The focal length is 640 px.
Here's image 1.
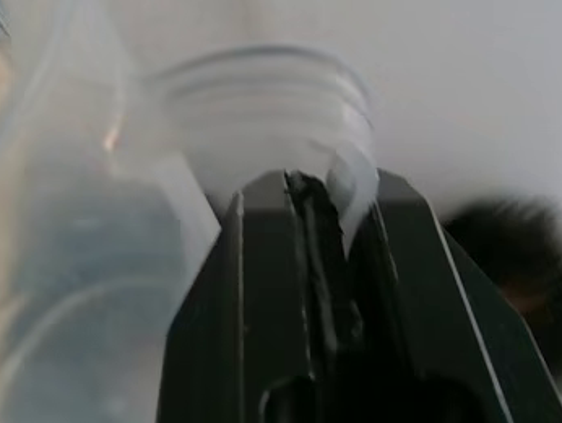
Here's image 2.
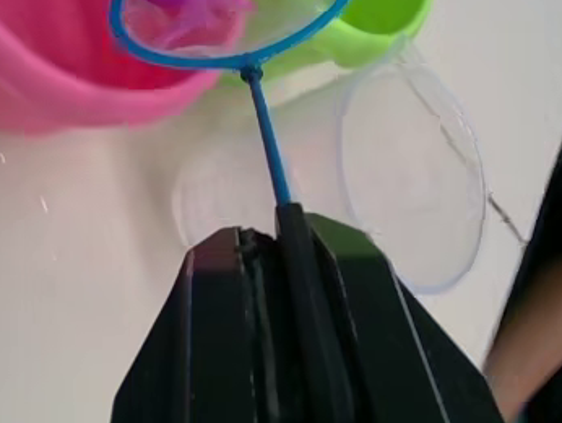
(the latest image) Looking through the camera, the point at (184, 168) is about 29.0 cm away.
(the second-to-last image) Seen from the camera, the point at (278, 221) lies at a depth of 7.2 cm.
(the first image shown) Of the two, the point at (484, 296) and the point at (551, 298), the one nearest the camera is the point at (484, 296).
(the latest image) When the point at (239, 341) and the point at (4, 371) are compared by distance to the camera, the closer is the point at (239, 341).
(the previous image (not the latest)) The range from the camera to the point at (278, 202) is 7.5 cm.
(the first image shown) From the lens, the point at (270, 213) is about 7.3 cm away.
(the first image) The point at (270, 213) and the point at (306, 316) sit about 1.5 cm from each other.
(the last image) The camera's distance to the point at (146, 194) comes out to 27.8 cm.
